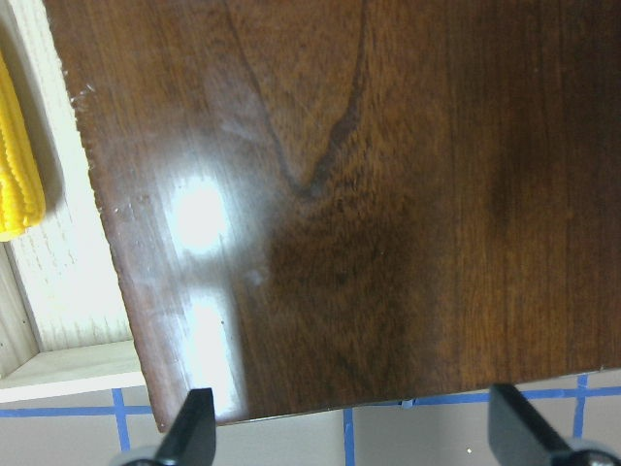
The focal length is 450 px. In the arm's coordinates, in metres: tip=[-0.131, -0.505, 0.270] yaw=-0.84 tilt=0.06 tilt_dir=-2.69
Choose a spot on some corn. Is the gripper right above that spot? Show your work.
Corn: pixel (22, 201)
Where the gripper would land: (340, 326)
Gap right in the picture ≈ -0.200 m
Gap up in the picture ≈ 0.062 m
Picture right, in the arm's axes = (cos(yaw), sin(yaw)) = (cos(-0.84), sin(-0.84)) = (0.667, -0.745)
Picture up, in the arm's axes = (-sin(yaw), cos(yaw)) = (0.745, 0.667)
Move = gap right × picture right + gap up × picture up = -0.200 × (0.667, -0.745) + 0.062 × (0.745, 0.667) = (-0.087, 0.190) m
Goal = tip + move = (-0.131, -0.505) + (-0.087, 0.190) = (-0.218, -0.315) m
Length of the move = √((-0.087)² + 0.190²) = 0.209 m
Lined up (within 0.02 m)? 0.209 ≥ 0.02, so no
